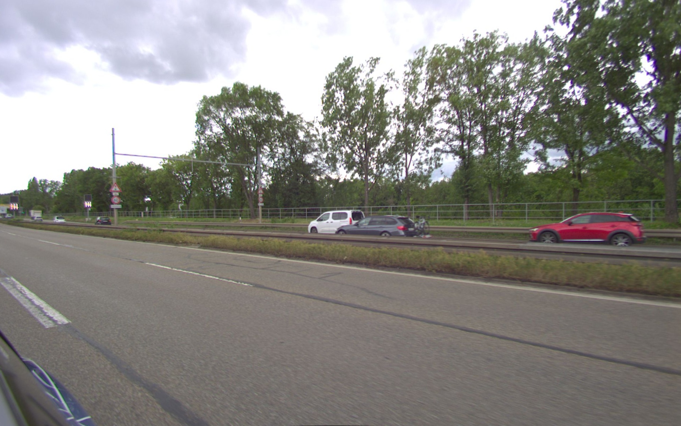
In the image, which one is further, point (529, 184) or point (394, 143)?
point (394, 143)

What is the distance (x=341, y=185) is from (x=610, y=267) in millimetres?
39500

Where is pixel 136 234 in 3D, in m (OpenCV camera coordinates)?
(-12.30, 1.34, 21.87)

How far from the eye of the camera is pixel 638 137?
1743cm

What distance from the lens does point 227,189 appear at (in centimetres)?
5448

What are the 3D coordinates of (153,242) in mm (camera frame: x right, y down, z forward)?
(-10038, 1663, 19579)

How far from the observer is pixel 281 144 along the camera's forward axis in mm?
50031

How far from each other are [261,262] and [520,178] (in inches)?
879

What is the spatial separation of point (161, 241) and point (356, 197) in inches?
1130

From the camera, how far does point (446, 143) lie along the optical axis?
30.8 m

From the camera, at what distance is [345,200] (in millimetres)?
44641

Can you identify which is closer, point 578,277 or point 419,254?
point 578,277

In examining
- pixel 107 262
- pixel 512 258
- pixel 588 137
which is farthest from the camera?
pixel 588 137

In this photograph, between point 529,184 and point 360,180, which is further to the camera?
point 360,180

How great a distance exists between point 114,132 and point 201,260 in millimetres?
22098

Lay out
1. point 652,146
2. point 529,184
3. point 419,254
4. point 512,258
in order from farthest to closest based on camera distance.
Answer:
point 529,184
point 652,146
point 419,254
point 512,258

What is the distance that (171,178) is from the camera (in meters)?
63.6

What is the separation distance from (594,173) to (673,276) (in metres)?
22.0

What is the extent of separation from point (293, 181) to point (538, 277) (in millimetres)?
35610

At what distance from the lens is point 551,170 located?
26595mm

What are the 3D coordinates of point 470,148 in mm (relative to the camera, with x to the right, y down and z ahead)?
(11519, -5213, 30119)

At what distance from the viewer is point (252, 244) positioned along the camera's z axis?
14.1 meters

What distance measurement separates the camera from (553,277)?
7.18m
